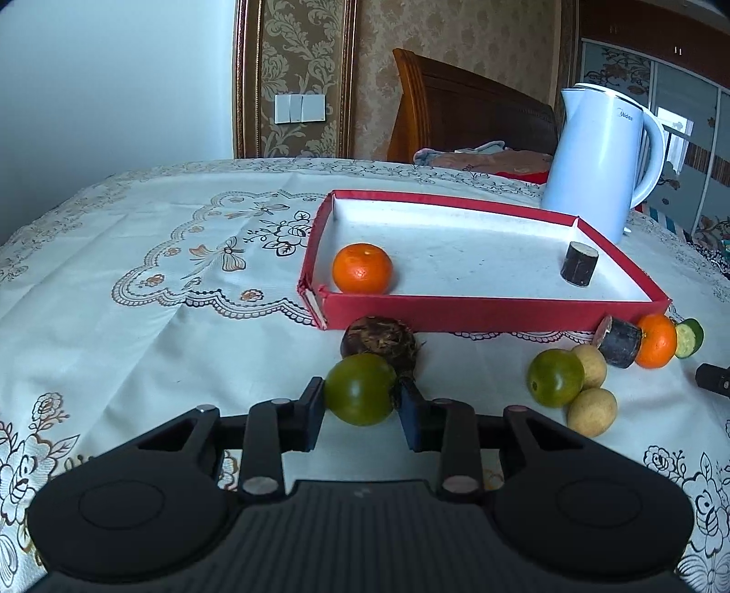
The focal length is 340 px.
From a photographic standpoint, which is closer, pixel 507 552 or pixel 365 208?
pixel 507 552

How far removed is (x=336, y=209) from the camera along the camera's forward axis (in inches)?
14.20

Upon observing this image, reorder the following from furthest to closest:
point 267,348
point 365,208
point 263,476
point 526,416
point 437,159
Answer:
point 437,159
point 365,208
point 267,348
point 526,416
point 263,476

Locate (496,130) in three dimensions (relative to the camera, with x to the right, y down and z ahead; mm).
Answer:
(712, -908, 1527)

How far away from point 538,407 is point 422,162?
1178 millimetres

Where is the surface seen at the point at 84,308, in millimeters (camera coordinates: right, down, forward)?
(-232, 4, 219)

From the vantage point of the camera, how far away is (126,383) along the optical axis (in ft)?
0.527

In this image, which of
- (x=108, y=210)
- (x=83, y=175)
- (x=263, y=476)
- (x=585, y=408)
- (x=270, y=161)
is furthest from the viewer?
(x=83, y=175)

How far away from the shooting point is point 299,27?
29.93 inches

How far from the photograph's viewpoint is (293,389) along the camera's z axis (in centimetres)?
18.0

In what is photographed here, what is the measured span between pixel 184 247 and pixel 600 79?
13.303 feet

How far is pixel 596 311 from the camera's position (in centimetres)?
21.7

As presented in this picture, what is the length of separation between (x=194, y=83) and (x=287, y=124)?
0.321m

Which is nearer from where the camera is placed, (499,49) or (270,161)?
(270,161)

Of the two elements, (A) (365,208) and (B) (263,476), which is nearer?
(B) (263,476)

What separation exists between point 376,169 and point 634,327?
527 millimetres

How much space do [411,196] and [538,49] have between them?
98.24 inches

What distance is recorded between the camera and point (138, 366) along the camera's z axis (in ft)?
0.567

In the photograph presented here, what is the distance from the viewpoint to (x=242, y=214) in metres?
0.386

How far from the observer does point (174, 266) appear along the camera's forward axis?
279 mm

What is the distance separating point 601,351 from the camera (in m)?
0.198

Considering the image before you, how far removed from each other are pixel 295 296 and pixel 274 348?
0.057 meters

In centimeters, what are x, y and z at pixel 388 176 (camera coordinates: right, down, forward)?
(5.0, -22.4, 57.0)
